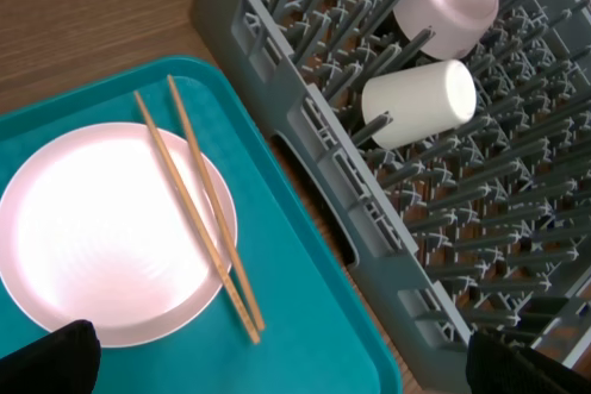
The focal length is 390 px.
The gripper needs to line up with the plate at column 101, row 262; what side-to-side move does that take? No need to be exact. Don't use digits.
left fifteen centimetres
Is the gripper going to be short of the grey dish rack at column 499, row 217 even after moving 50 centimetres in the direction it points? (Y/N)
N
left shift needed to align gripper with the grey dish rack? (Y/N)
N
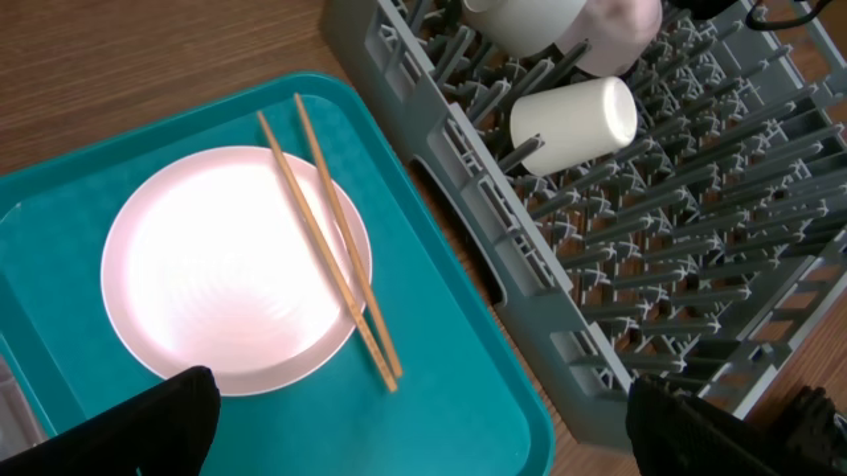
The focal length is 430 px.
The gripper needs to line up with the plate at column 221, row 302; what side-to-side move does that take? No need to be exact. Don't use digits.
left fifteen centimetres
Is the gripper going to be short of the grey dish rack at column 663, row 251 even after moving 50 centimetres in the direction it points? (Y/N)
N
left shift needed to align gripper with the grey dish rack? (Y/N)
N
